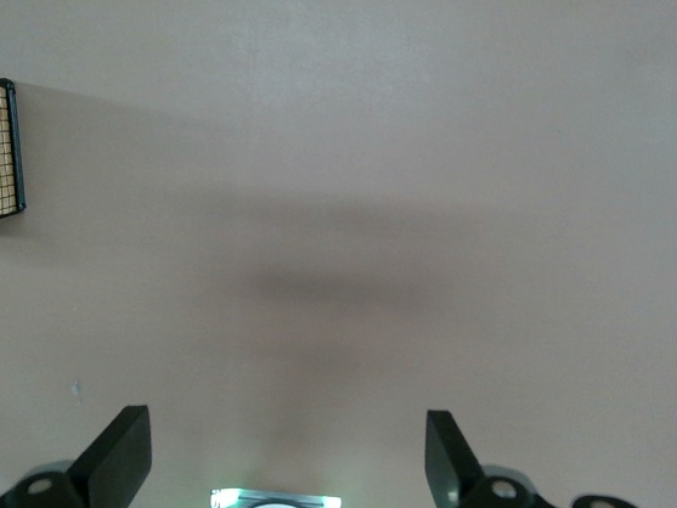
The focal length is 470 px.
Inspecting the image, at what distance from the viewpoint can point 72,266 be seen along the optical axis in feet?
1.98

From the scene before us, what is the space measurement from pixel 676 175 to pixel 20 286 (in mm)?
853

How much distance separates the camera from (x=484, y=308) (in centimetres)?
63.2

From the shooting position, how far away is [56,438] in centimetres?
67.6

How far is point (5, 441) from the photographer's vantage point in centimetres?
67.6

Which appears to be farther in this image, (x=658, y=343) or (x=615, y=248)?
(x=658, y=343)

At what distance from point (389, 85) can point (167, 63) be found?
10.22 inches

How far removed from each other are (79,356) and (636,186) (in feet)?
2.51

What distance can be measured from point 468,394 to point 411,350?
0.357ft

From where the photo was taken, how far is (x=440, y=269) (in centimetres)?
61.5

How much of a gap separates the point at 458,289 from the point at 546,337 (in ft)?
0.47

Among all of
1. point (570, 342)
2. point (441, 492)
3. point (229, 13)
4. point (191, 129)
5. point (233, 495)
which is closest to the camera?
point (441, 492)

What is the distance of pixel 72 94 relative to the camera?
1.775ft

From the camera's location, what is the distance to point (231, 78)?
1.776 ft

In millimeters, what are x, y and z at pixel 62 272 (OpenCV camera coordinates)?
(-363, 25, 604)

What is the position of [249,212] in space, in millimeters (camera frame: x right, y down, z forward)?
(-112, -53, 586)

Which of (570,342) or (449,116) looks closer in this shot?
(449,116)

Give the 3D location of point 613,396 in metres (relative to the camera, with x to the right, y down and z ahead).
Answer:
(0.389, 0.203, 0.676)

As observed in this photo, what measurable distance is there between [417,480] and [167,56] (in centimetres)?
67.5

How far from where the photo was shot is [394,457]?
69.7cm

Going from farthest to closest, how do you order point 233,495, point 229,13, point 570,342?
point 233,495 → point 570,342 → point 229,13

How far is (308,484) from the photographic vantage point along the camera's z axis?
70.8cm
